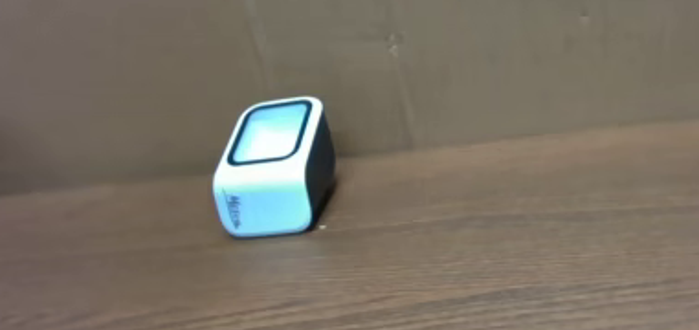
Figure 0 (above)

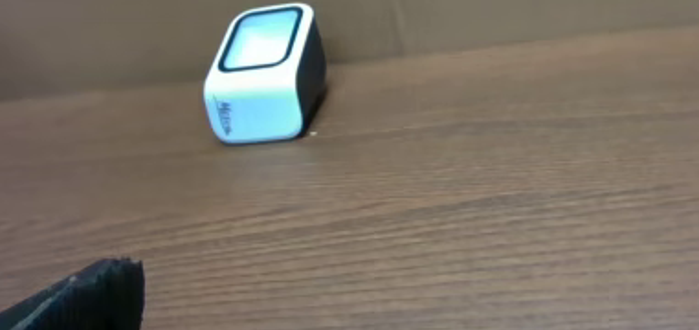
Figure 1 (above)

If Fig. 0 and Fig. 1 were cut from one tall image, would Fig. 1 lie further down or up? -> down
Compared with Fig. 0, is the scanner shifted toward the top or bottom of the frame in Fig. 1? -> top
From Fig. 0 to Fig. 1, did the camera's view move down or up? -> down
